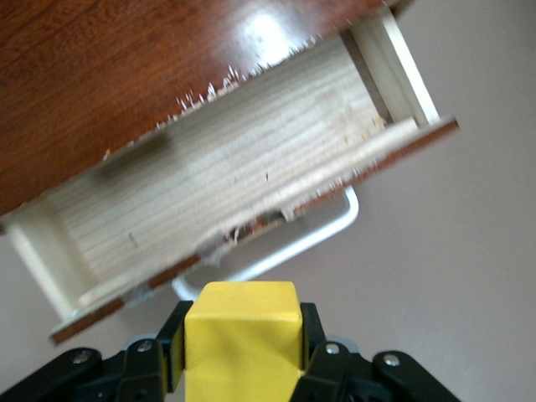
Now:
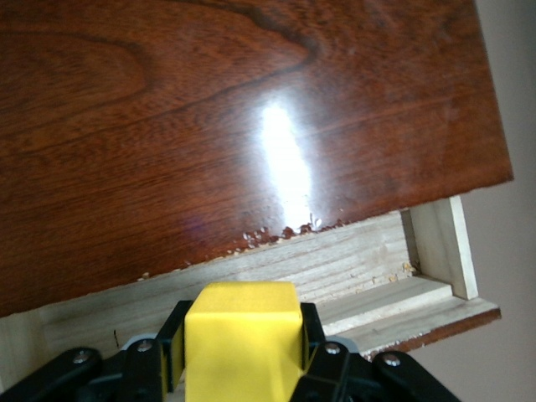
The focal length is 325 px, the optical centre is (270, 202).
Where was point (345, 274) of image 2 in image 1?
[316, 141]
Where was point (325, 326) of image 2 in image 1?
[296, 182]
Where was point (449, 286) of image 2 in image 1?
[411, 118]
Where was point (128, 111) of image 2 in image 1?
[50, 23]
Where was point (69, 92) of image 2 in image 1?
out of view
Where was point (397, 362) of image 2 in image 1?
on the gripper
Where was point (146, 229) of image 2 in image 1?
[97, 116]
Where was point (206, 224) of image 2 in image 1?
[142, 100]
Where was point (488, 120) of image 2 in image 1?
out of view
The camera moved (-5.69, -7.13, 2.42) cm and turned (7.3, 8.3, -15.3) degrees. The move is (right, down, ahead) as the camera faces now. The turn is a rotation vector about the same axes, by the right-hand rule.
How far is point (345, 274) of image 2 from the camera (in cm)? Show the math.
Match in image 1: (316, 141)
Lens distortion: small
Corrected for the turn = (316, 141) rotated by (-7.3, -8.3, 15.3) degrees = (277, 191)
Parallax in y = 191 − 274 = -83 px
Pixels from centre = 191 − 202 = -11 px
Depth = (focal length × move down − pixels from centre × move ahead) / parallax = (325 × (-7.13) − (-11) × 2.42) / (-83) = (-2317.25 − (-26.62)) / (-83) = -2290.63 / (-83) = 27.6 cm
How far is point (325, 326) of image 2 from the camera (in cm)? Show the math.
Match in image 1: (296, 182)
Lens distortion: small
Corrected for the turn = (296, 182) rotated by (-7.3, -8.3, 15.3) degrees = (248, 224)
Parallax in y = 224 − 326 = -102 px
Pixels from centre = 224 − 202 = 22 px
Depth = (focal length × move down − pixels from centre × move ahead) / parallax = (325 × (-7.13) − 22 × 2.42) / (-102) = (-2317.25 − 53.24) / (-102) = -2370.49 / (-102) = 23.2 cm
